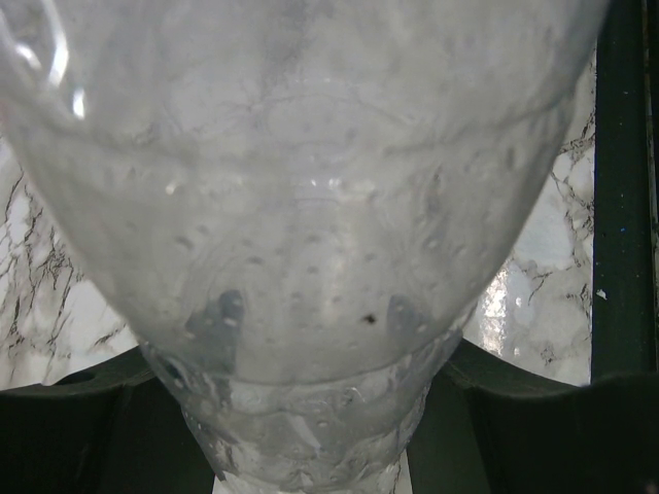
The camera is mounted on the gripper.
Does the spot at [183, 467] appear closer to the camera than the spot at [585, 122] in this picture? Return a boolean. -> true
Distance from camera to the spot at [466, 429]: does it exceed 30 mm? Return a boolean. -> true
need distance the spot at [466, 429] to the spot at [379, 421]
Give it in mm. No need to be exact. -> 16
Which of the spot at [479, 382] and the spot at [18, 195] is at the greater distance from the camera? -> spot at [18, 195]
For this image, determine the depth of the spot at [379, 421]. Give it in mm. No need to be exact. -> 59
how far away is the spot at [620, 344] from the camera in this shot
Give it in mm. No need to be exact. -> 192
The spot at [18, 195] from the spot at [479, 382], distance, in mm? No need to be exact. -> 298
